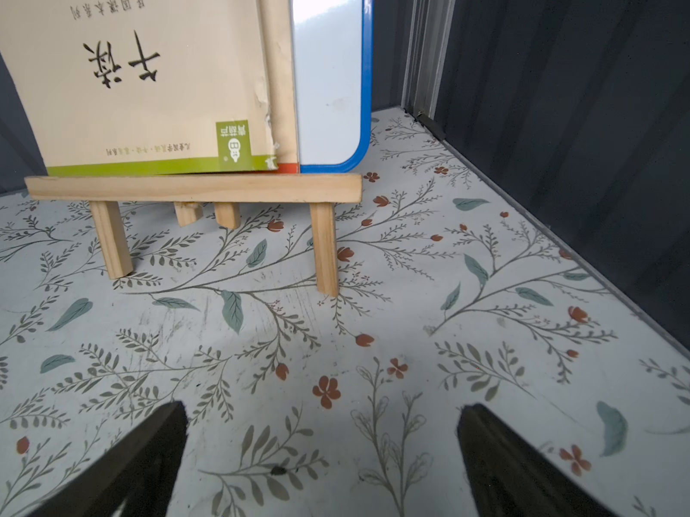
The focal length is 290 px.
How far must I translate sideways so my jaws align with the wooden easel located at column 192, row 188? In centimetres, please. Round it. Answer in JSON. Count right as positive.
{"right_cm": -8}
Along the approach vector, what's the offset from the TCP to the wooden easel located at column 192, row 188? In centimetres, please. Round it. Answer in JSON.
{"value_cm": 10}
